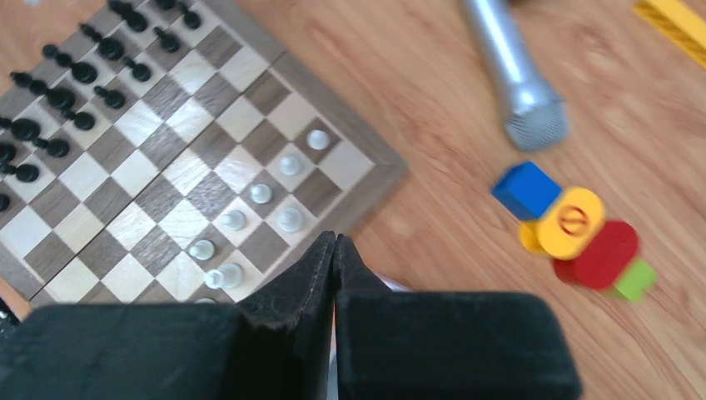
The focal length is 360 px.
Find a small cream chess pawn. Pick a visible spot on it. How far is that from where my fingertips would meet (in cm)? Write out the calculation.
Where the fingertips would meet: at (335, 241), depth ≈ 14.9 cm
Small cream chess pawn: at (224, 278), depth ≈ 28.0 cm
Ahead = object depth - fingertip depth = 28.0 - 14.9 = 13.1 cm
Right of the fingertips ≈ -9.2 cm
Down from the fingertips ≈ 4.5 cm
Straight-line distance = √(ahead² + right² + down²) = √(13.1² + (-9.2)² + 4.5²) = 16.6 cm
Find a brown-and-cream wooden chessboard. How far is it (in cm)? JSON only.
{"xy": [104, 222], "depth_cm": 28.5}
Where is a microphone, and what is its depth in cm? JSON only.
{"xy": [533, 108], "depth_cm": 28.3}
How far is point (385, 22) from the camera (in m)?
0.336
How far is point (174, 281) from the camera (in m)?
0.282
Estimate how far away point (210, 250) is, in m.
0.283
